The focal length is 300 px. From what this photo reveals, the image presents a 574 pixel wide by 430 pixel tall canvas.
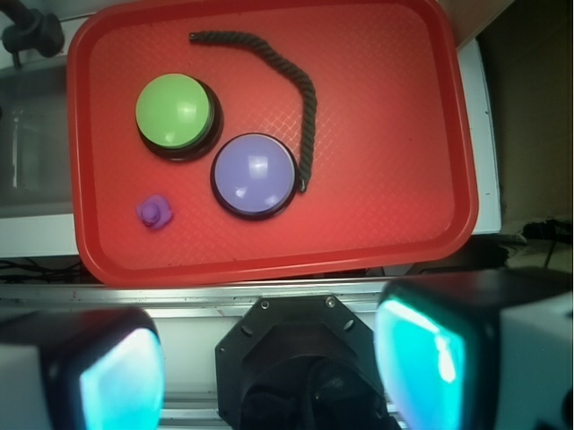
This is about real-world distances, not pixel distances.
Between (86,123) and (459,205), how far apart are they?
40.5 centimetres

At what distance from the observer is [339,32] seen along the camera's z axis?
1.032 ft

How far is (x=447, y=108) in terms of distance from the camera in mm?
311

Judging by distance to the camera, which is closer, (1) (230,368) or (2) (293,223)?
(1) (230,368)

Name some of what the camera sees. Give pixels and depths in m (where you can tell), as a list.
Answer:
- red tray (395, 135): 0.311 m
- green button (177, 111): 0.273 m
- purple button (253, 176): 0.274 m
- dark rope (309, 99)
- duck (154, 211): 0.283 m

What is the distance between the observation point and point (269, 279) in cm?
30.0

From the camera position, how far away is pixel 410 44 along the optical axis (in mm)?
317

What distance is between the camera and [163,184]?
11.97 inches

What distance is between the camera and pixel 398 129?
1.021ft

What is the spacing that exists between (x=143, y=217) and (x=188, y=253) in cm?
5.7

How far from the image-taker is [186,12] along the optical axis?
308mm

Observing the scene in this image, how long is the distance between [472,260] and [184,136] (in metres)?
0.338

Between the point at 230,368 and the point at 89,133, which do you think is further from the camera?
the point at 89,133

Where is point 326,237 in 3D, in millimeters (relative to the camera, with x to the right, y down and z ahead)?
(56, 19, 304)

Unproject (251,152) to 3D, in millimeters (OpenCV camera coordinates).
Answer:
(-19, -62, 275)

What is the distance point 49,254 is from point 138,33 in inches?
10.15

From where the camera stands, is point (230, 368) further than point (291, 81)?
No

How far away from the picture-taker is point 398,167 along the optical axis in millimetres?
309
